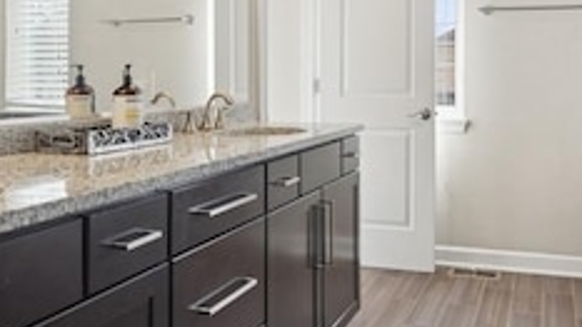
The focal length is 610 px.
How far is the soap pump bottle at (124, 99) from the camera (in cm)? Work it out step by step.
Opposite edges: (126, 64), (126, 127)
True size ≈ 21.4 cm
Size in pixels = 127 − 64 = 63 px
Depth = focal length × true size / size in pixels = 610 × 21.4 / 63 = 207.2 cm
